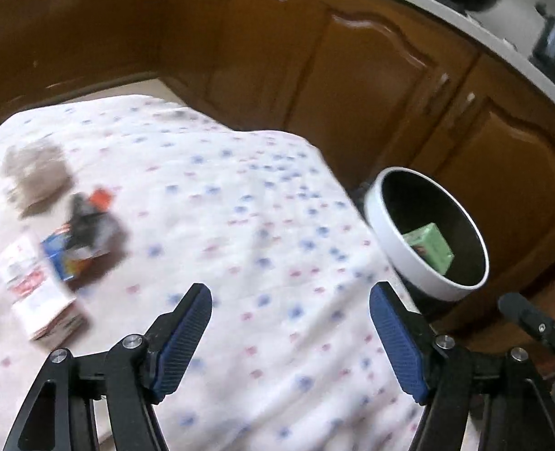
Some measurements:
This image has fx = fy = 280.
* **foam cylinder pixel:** foam cylinder not found
* **camera-to-white-rimmed round bin distance:** 27 cm
* **distance camera to the dark wrapper:** 18 cm
* **the green carton z distance from camera:** 25 cm
